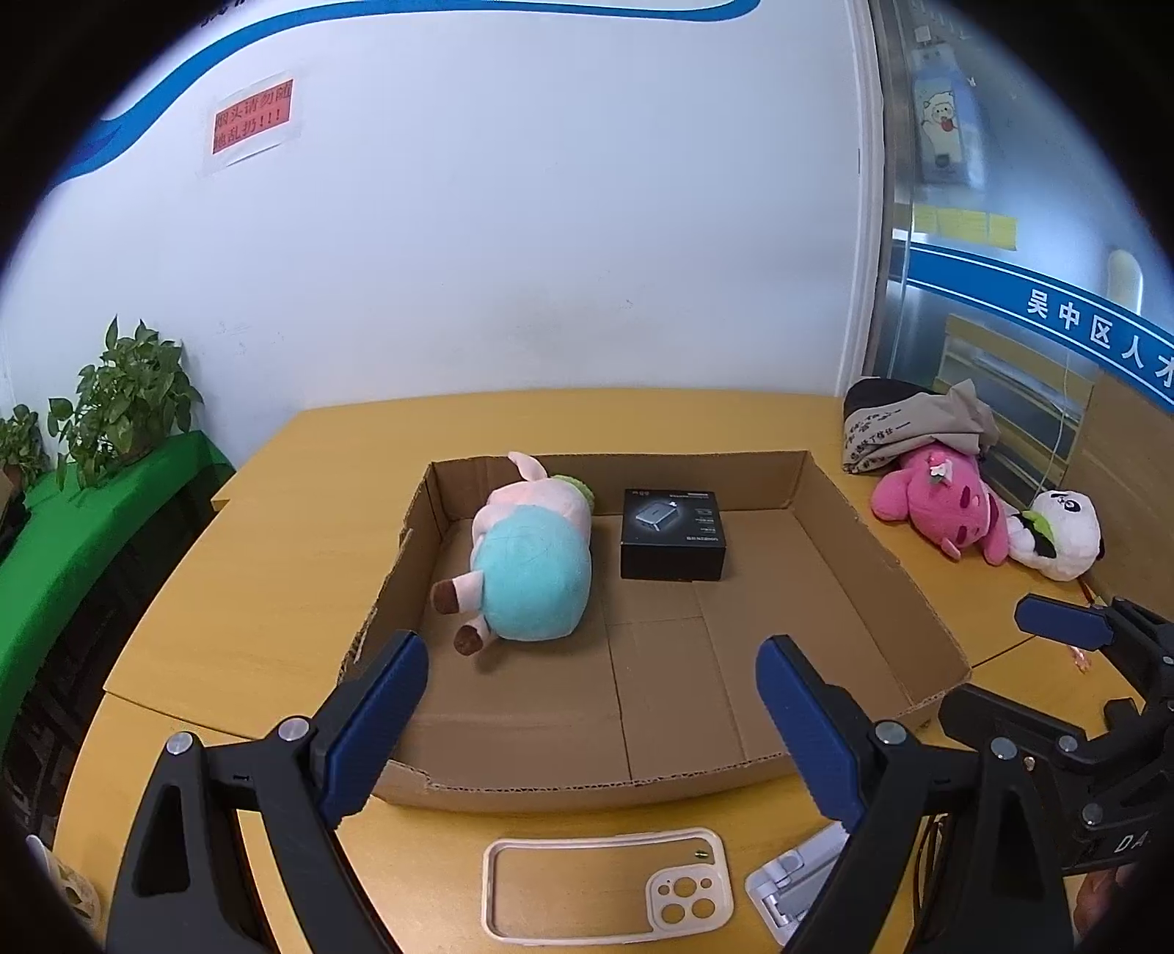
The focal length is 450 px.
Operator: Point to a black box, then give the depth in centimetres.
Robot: 674,531, 43 cm
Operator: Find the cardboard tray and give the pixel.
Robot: 860,533
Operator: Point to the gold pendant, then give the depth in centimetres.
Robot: gold pendant not found
